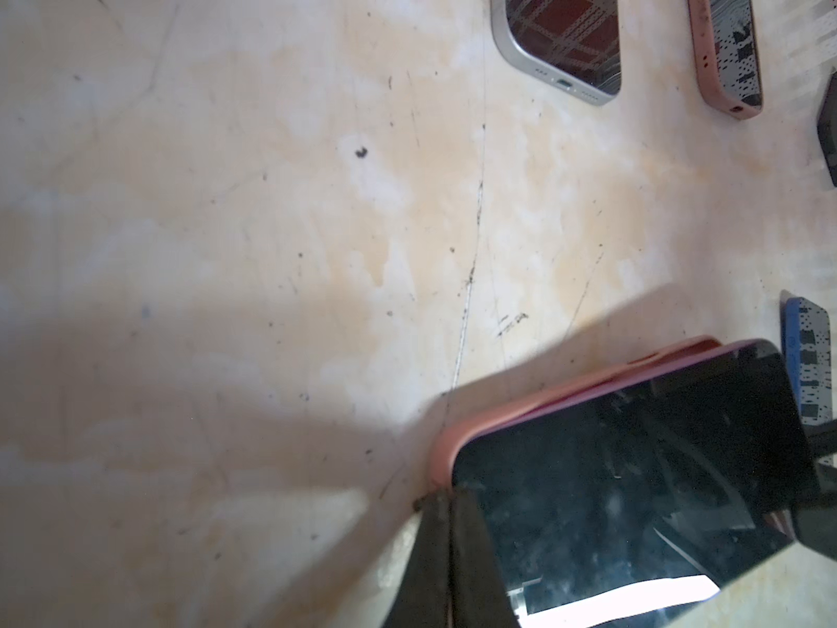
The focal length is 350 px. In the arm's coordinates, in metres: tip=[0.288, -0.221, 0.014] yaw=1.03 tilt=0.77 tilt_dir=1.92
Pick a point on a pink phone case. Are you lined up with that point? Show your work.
Pink phone case: at (484, 422)
Going straight down, the gripper lands at: (424, 498)
Offset right in the picture ≈ 0.017 m
Offset up in the picture ≈ 0.020 m
Picture right, in the arm's axes = (cos(yaw), sin(yaw)) = (cos(1.03), sin(1.03)) = (0.515, 0.857)
Picture up, in the arm's axes = (-sin(yaw), cos(yaw)) = (-0.857, 0.515)
Move = offset right * picture right + offset up * picture up = 0.017 * (0.515, 0.857) + 0.020 * (-0.857, 0.515) = (-0.008, 0.025) m
Target = tip + move = (0.288, -0.221) + (-0.008, 0.025) = (0.280, -0.196) m
Length of the move = sqrt((-0.008)^2 + 0.025^2) = 0.026 m
Lined up (within 0.02 m)? 0.026 >= 0.02, so no
